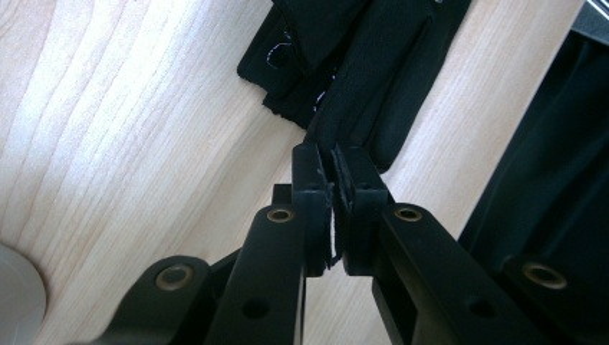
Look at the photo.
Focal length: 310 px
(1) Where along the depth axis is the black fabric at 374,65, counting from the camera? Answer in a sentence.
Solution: That's 15.3cm.
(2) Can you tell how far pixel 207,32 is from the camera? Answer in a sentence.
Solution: It's about 16.2cm away.
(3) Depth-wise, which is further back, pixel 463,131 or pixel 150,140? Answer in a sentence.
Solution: It would be pixel 463,131.
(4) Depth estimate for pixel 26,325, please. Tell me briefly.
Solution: 13.9cm, roughly.
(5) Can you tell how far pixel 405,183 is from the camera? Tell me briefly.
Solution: Roughly 18.0cm from the viewpoint.
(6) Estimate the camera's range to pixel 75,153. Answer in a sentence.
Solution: The camera is 15.3cm from pixel 75,153.
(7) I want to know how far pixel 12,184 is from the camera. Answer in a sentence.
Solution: That's 14.9cm.
